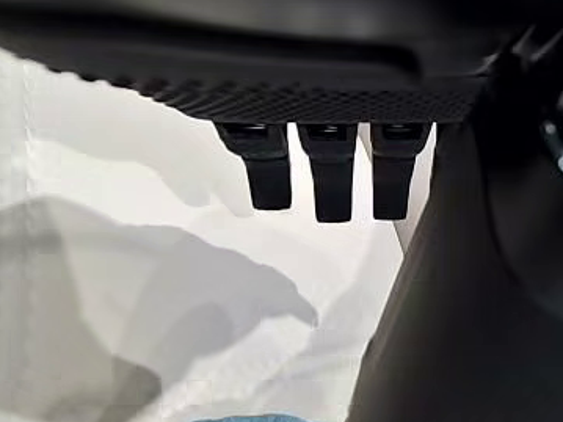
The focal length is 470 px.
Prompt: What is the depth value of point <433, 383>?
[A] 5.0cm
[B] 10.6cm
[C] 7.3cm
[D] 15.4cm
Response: C

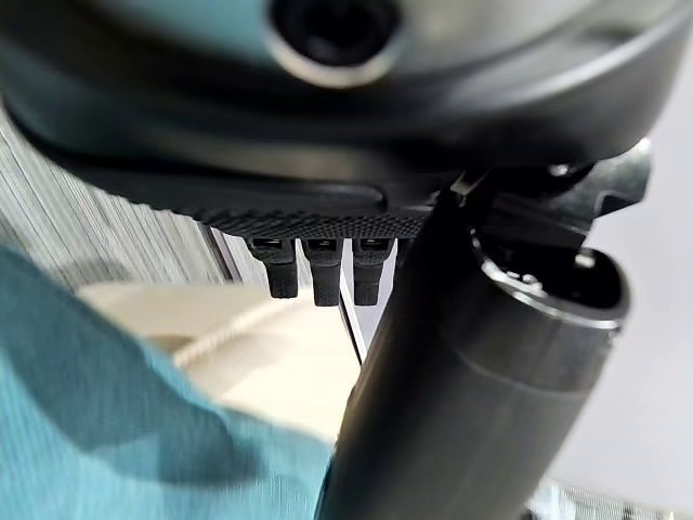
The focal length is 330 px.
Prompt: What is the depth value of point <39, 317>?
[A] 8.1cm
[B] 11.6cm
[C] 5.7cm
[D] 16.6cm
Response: A

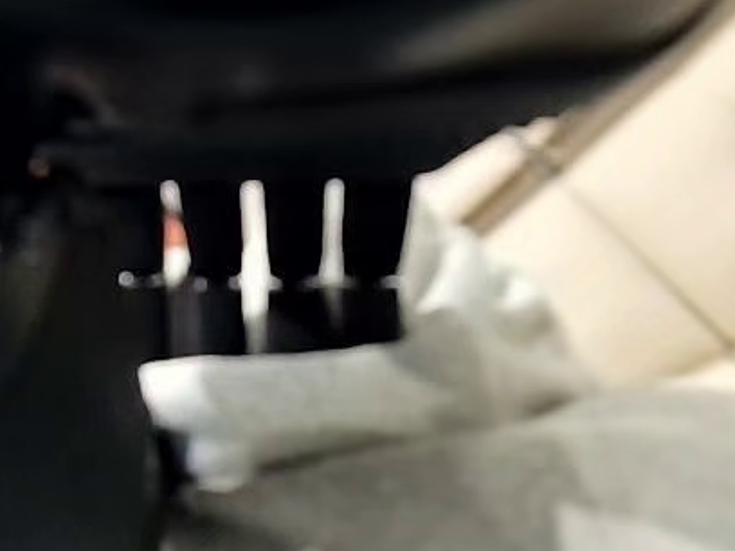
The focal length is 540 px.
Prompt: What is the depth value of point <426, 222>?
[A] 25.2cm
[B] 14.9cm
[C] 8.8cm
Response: B

